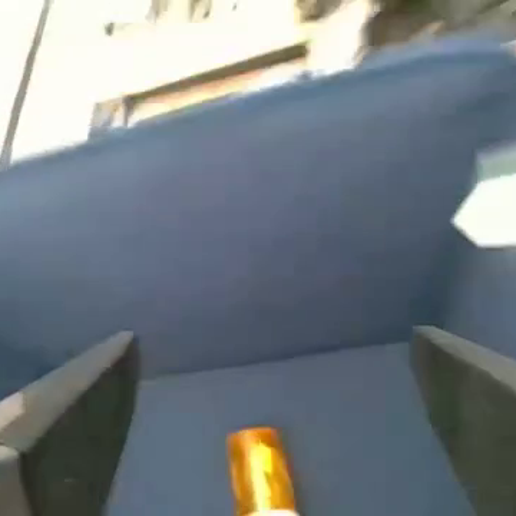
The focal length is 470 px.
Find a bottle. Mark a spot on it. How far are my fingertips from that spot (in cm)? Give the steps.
Where the fingertips would meet: pixel (271, 345), depth ≈ 11.0 cm
Bottle: pixel (258, 466), depth ≈ 32.8 cm
Forward = object depth - fingertip depth = 32.8 - 11.0 = 21.8 cm
Right of the fingertips ≈ 1.1 cm
Down from the fingertips ≈ 12.4 cm
Distance = √(forward² + right² + down²) = √(21.8² + 1.1² + 12.4²) = 25.1 cm
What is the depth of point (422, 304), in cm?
31.7
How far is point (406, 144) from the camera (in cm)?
20.8
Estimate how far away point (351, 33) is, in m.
0.516
